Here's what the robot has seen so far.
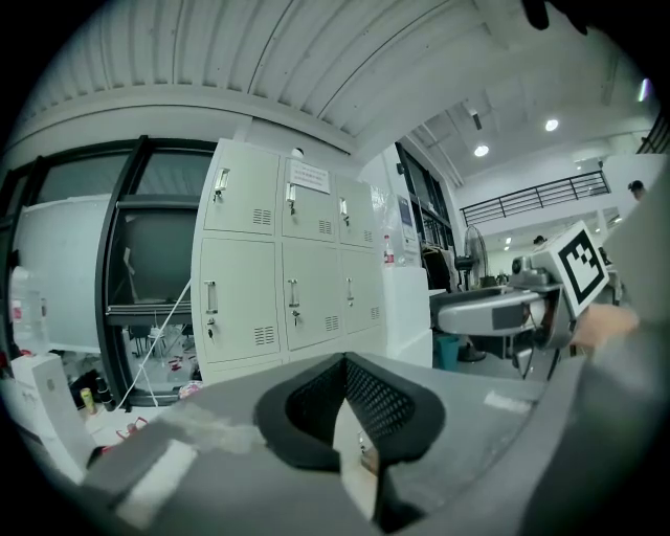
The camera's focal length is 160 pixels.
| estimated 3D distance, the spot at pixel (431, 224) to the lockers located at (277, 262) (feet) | 13 |
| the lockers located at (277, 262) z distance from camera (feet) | 2 |
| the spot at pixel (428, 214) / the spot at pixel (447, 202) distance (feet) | 8 |
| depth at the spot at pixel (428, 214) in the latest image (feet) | 11 |
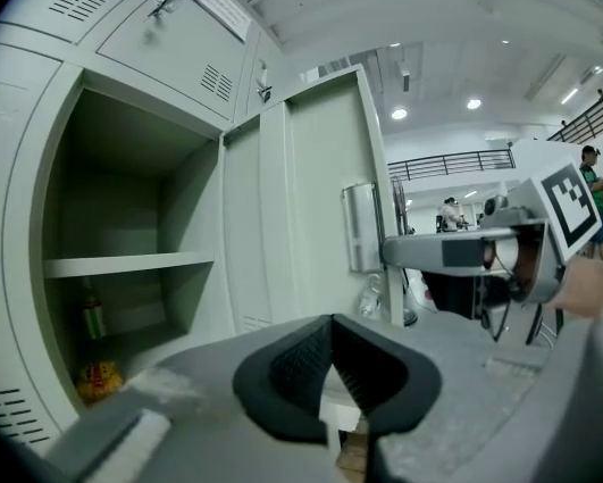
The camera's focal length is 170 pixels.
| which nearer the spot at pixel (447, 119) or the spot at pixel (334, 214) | spot at pixel (334, 214) |
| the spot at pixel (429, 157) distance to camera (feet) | 14 |
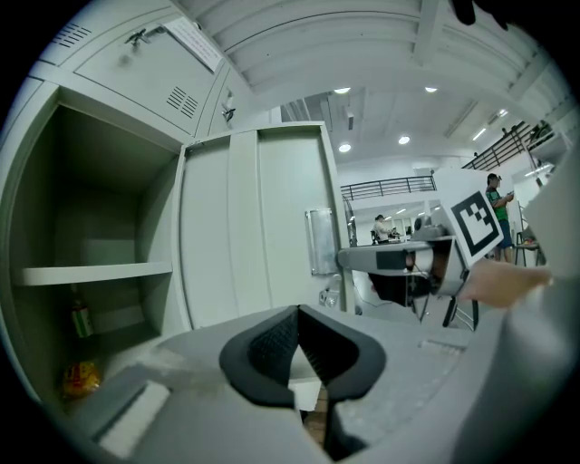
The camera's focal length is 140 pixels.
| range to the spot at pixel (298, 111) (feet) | 11 |
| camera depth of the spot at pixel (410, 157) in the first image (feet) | 12 |
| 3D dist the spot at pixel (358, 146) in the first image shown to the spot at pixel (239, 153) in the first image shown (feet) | 5 |
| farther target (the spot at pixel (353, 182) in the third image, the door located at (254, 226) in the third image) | spot at pixel (353, 182) in the third image |
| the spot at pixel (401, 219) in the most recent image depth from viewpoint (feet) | 18 |
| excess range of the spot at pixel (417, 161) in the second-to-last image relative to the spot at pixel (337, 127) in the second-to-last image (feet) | 15 |
